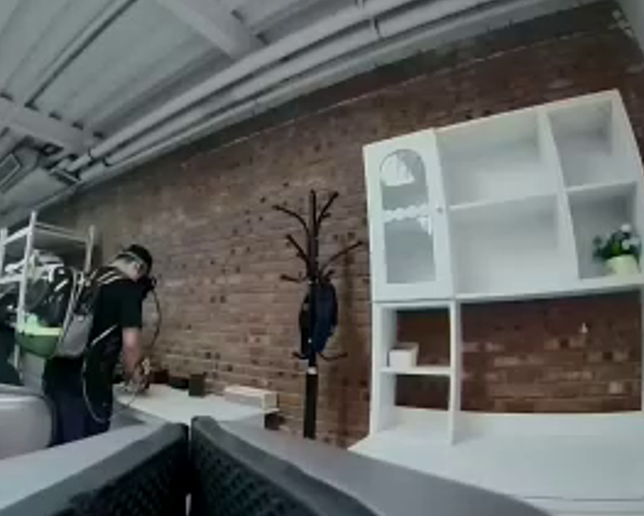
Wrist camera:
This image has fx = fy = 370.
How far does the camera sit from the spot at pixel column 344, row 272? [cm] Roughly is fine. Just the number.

198

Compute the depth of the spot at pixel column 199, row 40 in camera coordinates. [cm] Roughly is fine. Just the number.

212

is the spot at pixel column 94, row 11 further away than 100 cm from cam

yes

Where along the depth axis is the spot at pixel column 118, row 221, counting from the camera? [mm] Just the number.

2949

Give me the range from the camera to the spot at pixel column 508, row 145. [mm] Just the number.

1624

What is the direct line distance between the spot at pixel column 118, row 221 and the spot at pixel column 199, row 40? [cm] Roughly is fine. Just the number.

176

